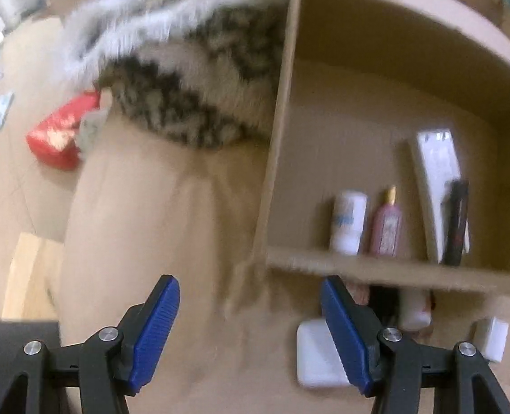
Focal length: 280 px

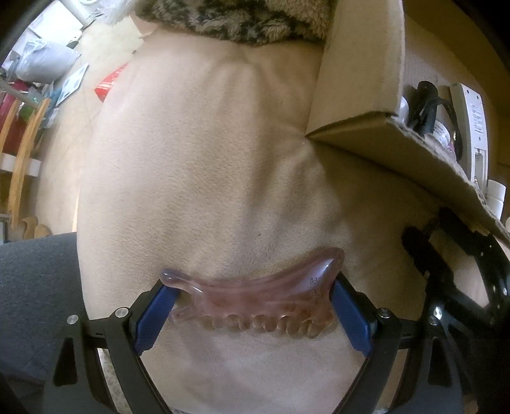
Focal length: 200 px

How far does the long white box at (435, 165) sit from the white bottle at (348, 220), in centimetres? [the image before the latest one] 10.4
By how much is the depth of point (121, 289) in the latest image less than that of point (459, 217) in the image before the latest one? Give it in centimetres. 9.3
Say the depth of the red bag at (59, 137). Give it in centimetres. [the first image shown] 69.3
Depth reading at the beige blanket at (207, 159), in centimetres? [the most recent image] 10.8
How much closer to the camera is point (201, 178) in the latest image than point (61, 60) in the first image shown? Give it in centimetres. 12.5
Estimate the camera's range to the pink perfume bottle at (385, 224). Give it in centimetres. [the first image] 22.0
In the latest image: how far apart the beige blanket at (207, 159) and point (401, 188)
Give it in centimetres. 13.0
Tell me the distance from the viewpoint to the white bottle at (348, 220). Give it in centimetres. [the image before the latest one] 21.1
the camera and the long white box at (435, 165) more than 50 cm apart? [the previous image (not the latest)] no
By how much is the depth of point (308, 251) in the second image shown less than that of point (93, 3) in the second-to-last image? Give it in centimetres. 11.4
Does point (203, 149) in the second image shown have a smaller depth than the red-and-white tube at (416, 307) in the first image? yes
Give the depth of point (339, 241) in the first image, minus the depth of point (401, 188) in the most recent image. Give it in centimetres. 10.7
